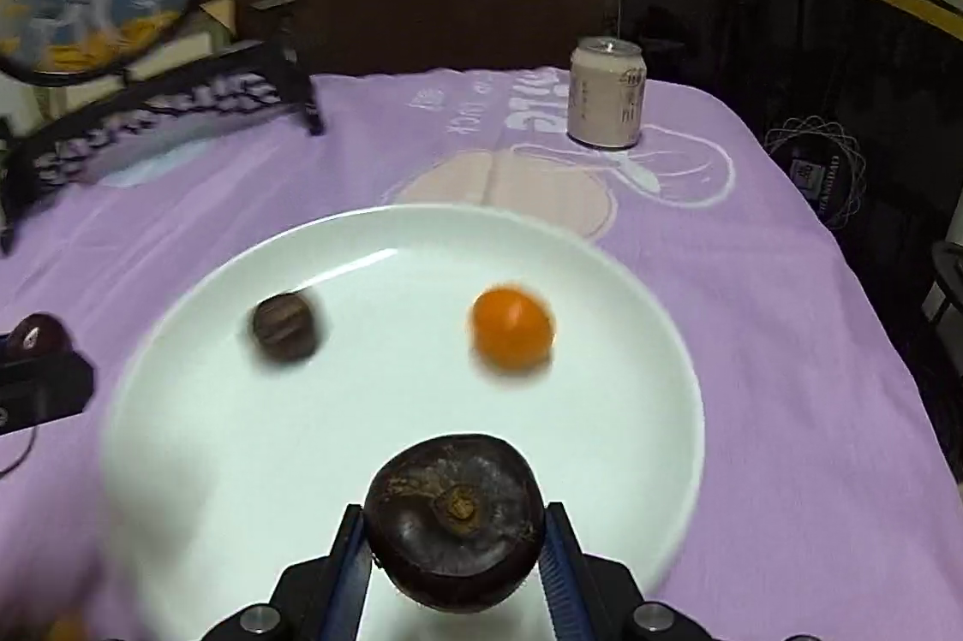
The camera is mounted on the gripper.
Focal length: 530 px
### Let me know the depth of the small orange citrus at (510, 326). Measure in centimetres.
about 22.4 cm

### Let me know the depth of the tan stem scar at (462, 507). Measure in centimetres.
about 11.2 cm

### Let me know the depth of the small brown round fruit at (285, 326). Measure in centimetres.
about 24.4 cm

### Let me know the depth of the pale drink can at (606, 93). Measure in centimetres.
about 36.5 cm

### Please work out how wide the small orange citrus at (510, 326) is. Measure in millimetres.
about 37 mm

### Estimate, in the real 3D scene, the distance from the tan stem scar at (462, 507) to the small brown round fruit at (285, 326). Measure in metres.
about 0.167 m

